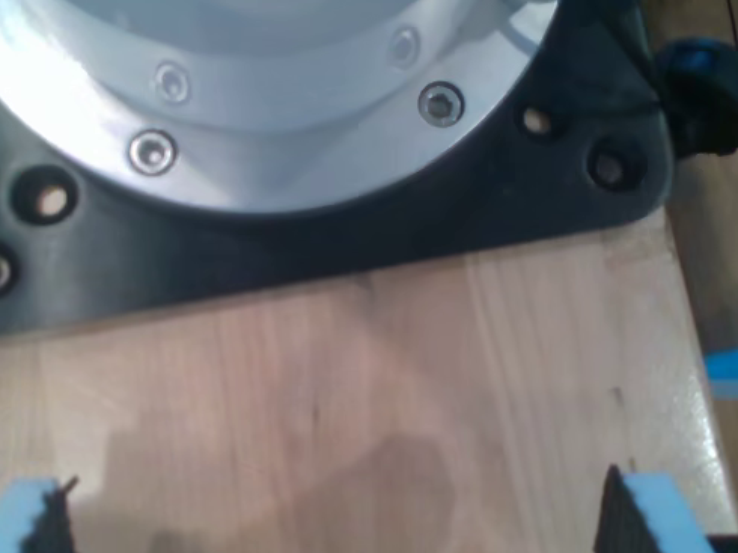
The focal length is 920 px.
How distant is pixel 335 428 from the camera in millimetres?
181

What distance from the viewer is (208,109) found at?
16.3 centimetres

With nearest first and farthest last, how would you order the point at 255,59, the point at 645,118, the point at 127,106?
the point at 255,59 → the point at 127,106 → the point at 645,118

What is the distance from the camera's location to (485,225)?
184mm

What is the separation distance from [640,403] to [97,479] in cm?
10.7

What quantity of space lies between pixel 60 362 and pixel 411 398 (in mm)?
69

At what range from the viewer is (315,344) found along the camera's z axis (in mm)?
183

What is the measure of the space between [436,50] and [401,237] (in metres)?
0.04

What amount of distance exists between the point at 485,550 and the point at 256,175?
3.33 inches

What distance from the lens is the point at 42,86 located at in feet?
0.55

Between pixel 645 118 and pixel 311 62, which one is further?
pixel 645 118

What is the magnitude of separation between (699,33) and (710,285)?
298mm

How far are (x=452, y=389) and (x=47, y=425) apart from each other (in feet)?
0.26

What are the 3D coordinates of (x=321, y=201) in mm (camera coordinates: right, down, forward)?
(-9, -14, 170)

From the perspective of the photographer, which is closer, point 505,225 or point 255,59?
point 255,59

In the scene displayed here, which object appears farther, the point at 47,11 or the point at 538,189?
the point at 538,189

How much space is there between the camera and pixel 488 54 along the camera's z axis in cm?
17.2

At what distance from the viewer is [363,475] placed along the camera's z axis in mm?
181

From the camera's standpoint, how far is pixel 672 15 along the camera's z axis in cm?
108.0

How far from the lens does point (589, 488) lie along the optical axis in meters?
0.18

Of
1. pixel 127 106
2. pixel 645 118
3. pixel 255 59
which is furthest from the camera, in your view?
pixel 645 118

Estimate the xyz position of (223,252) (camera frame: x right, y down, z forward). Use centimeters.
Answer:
(-2.9, -0.5, 18.0)

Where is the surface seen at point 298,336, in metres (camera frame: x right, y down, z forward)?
(-0.014, 0.012, 0.183)
